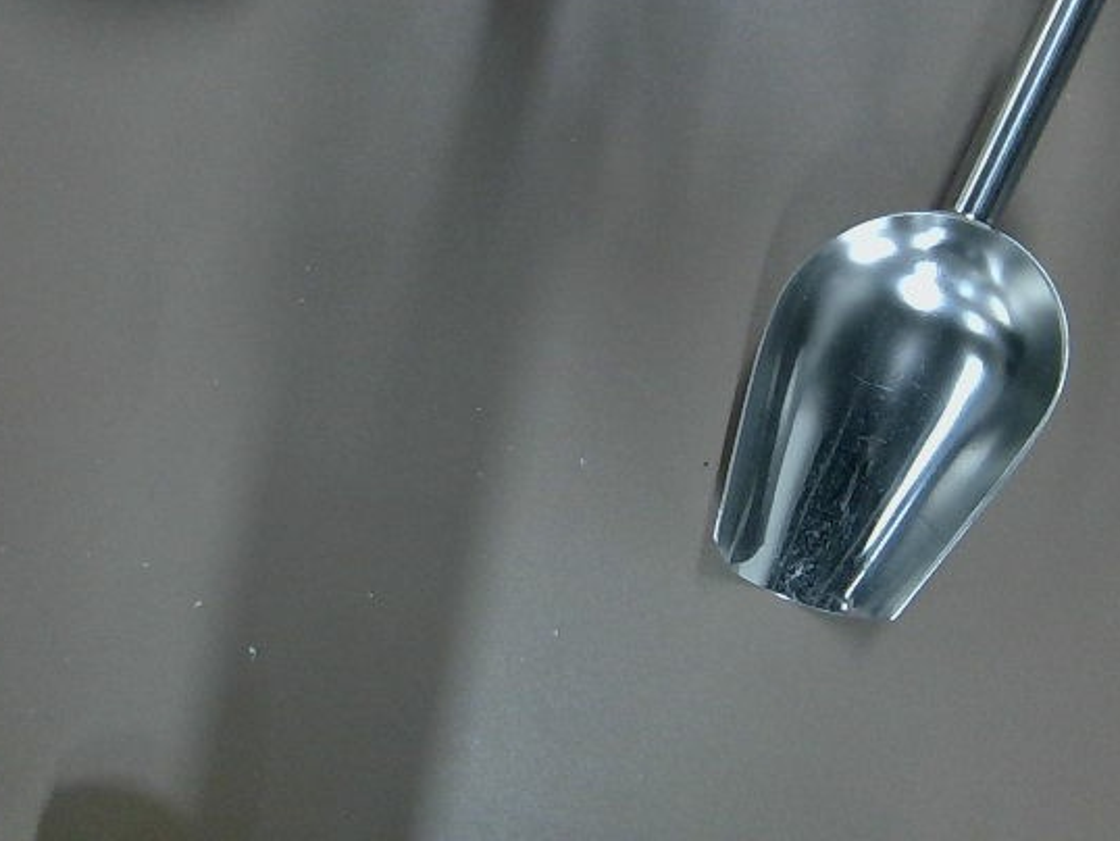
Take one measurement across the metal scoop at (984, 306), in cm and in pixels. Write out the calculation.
Real size ≈ 7.9 cm
Endpoints: (872, 220), (1064, 367)
Apparent size = sqrt((1064 - 872)^2 + (367 - 220)^2) = 242 px
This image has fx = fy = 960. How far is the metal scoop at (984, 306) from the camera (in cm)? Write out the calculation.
Distance from the camera = focal length * real size / apparent size = 960 * 7.9 / 242 = 31.3 cm
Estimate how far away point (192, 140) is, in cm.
36.2
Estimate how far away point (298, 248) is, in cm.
36.1
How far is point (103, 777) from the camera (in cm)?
35.9
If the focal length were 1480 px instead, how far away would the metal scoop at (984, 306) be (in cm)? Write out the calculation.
Distance from the camera = focal length * real size / apparent size = 1480 * 7.9 / 242 = 48.3 cm
